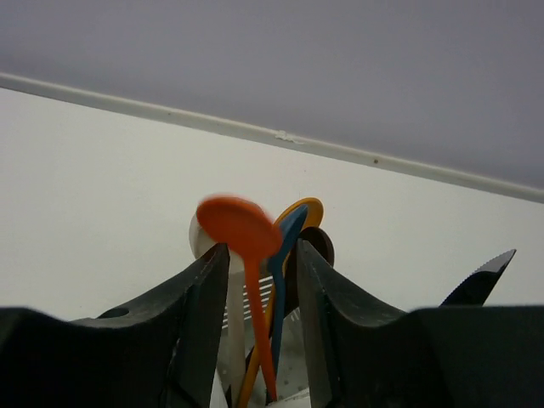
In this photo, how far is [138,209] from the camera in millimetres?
389

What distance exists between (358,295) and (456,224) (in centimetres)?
39.2

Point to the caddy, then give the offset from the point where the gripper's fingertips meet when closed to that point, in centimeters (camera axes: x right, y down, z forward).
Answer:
(293, 350), offset (2.2, 10.5, 13.9)

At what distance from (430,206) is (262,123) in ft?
0.88

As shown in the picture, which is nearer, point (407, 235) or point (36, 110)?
point (407, 235)

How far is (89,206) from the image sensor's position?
385 mm

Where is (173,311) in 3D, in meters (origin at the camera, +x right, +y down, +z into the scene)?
(-0.023, 0.024, 0.076)

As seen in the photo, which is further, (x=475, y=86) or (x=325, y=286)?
(x=475, y=86)

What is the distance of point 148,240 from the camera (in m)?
0.36

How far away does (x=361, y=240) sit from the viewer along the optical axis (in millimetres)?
391

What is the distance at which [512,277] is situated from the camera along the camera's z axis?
379mm

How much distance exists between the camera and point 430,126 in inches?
18.09

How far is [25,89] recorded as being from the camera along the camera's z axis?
52.3 centimetres

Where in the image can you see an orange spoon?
(242, 228)

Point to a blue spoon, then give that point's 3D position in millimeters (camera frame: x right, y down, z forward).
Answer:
[288,242], at (8, 20, 184)

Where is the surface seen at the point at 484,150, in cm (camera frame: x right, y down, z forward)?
(29.9, -7.9, 47.1)

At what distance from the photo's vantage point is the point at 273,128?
51.8 centimetres

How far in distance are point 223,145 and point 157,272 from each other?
20.5 cm

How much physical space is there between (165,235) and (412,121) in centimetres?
35.6
